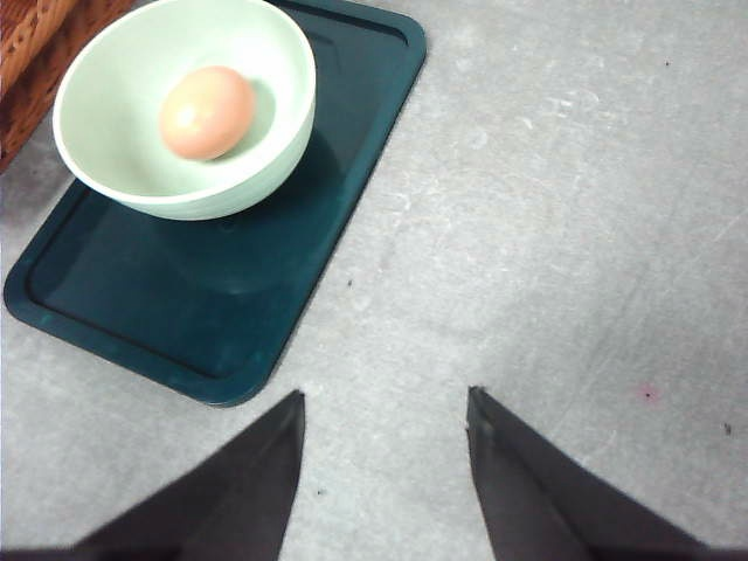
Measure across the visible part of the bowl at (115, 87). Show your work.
Physical size ≈ 12.4 cm
Edge pixels: (54, 109), (313, 109)
Size in the image = 313 − 54 = 259 px
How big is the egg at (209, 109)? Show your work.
Physical size ≈ 5.7 cm
Edge pixels: (170, 149), (242, 77)
Size in the image = √((242 − 170)² + (149 − 77)²) = 102 px
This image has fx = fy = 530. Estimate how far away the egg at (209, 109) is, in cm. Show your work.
Distance = focal length × physical size ÷ size in the image = 530 × 5.7 ÷ 102 = 29.6 cm
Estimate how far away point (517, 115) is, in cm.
32.3
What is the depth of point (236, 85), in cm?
29.1
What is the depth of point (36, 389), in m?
0.28
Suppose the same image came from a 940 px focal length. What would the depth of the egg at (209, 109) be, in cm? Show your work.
Distance = focal length × physical size ÷ size in the image = 940 × 5.7 ÷ 102 = 52.5 cm
